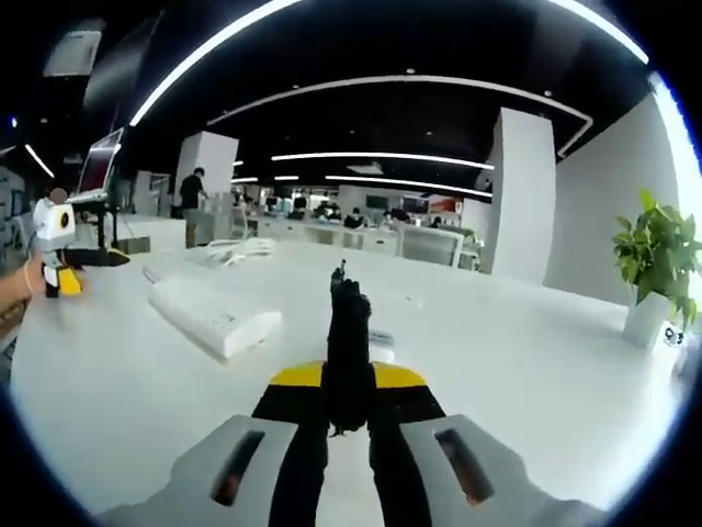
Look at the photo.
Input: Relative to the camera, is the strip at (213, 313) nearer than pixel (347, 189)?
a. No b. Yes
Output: b.
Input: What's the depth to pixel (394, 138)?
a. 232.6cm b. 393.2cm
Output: b.
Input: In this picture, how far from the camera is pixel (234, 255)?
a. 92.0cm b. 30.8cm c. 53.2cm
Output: c.
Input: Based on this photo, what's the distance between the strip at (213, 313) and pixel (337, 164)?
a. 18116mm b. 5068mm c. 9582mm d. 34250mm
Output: b.
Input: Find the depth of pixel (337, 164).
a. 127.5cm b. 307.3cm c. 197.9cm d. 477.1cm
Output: d.
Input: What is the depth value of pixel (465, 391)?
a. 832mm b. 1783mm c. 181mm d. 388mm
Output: c.
